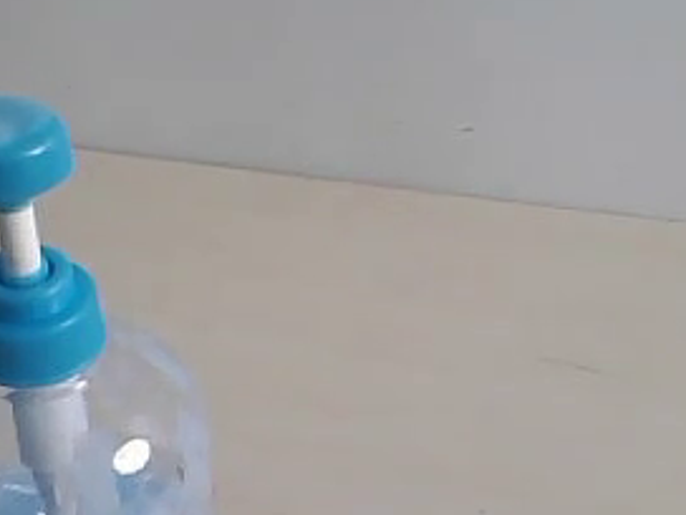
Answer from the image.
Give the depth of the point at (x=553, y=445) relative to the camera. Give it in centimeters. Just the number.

56.7

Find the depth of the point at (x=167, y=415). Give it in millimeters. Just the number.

328

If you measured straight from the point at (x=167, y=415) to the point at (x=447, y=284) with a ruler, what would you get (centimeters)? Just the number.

35.3

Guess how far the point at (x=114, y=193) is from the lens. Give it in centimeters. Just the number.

74.4

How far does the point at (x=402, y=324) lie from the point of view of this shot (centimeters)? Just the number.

63.8

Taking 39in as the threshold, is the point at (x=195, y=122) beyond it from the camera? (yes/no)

No.

